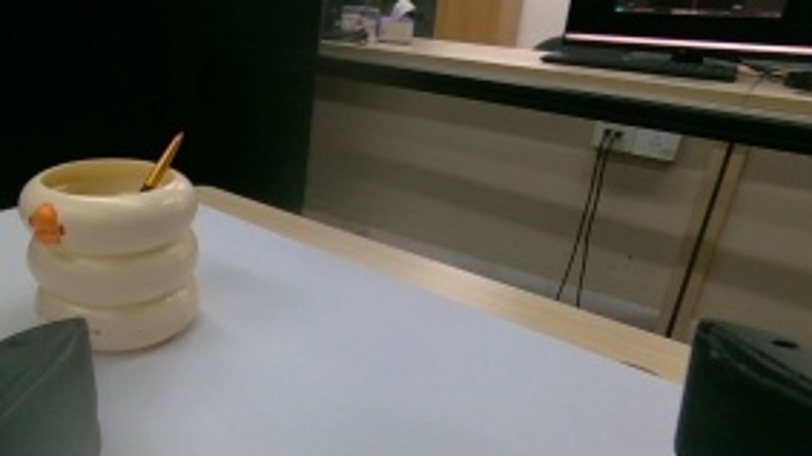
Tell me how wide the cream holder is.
~3.8 inches
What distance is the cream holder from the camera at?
~13.5 inches
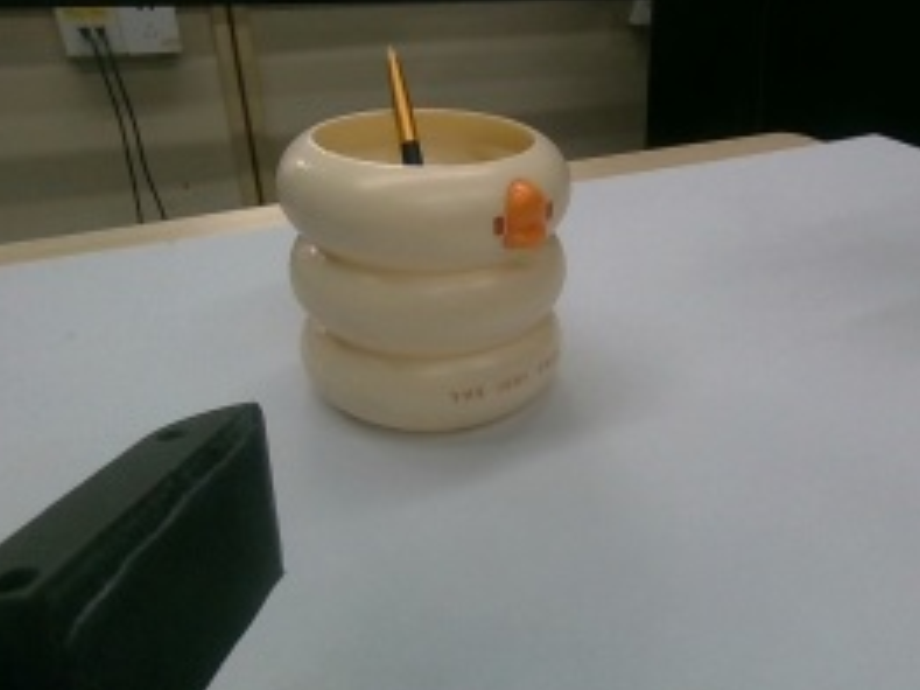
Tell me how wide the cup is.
~3.8 inches
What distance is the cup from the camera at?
~9.5 inches
